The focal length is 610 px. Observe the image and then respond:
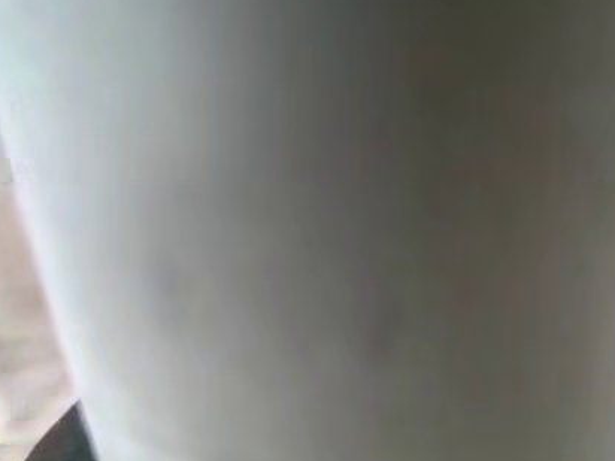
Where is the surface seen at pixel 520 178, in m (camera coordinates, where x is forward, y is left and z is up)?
(0.040, -0.015, 0.004)

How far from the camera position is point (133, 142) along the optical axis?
0.05m

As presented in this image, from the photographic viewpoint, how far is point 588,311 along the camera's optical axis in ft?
0.16

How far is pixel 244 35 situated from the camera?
39 mm

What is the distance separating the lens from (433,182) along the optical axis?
0.127 ft

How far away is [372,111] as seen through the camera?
3.7 centimetres

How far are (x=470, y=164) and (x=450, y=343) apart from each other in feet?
0.05

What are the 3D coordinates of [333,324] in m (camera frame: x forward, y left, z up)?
(0.044, -0.002, -0.007)

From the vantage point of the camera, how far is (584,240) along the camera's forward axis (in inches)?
1.77

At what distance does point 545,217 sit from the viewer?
4.2 cm

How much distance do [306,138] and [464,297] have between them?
0.65 inches

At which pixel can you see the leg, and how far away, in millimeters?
(356, 194), 39 millimeters

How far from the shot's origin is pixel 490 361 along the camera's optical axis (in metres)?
0.05
